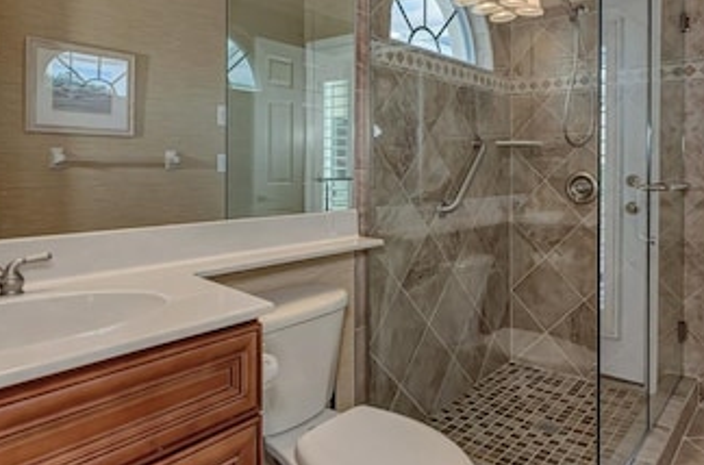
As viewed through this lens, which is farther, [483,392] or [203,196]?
[483,392]

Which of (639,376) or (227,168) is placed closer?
(227,168)

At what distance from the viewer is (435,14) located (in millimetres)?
2247

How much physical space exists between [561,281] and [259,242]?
1.32m

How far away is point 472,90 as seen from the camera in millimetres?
2378

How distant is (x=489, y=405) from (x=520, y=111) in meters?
1.30

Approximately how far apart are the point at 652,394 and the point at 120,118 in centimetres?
211

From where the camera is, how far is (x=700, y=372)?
2.40 m

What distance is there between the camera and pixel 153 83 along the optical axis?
1.44 metres

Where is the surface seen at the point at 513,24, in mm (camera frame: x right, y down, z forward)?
(764, -977, 2375)

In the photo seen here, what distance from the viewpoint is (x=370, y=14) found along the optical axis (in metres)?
1.95

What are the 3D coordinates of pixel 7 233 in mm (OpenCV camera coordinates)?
(-719, -11, 1244)

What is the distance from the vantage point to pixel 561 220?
7.36 ft

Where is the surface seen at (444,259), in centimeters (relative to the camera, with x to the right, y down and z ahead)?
(41, 10, 233)

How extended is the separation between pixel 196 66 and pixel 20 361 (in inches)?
36.8

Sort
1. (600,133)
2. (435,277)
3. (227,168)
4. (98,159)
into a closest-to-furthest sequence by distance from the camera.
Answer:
(98,159) < (227,168) < (600,133) < (435,277)

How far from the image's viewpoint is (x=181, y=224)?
1518mm

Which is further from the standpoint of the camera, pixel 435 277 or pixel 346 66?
pixel 435 277

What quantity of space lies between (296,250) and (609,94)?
4.23 feet

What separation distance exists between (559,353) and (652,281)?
1.65 feet

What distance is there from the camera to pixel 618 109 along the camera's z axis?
1940mm

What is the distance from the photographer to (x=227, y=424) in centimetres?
112

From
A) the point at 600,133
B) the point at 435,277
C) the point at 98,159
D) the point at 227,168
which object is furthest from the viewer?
the point at 435,277
